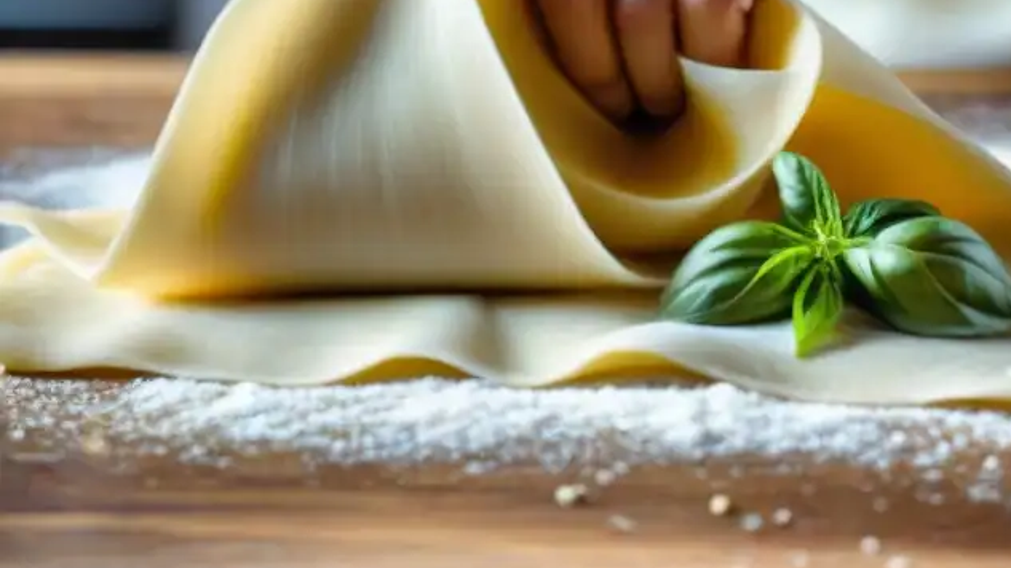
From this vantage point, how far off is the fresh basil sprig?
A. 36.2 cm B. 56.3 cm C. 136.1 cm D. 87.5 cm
D. 87.5 cm
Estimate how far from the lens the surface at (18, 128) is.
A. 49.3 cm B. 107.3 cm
B. 107.3 cm
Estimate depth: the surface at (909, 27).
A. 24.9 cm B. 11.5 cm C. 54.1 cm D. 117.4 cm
D. 117.4 cm
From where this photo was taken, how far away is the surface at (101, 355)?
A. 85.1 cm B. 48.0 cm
A. 85.1 cm
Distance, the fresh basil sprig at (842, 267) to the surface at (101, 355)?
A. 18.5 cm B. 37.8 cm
A. 18.5 cm
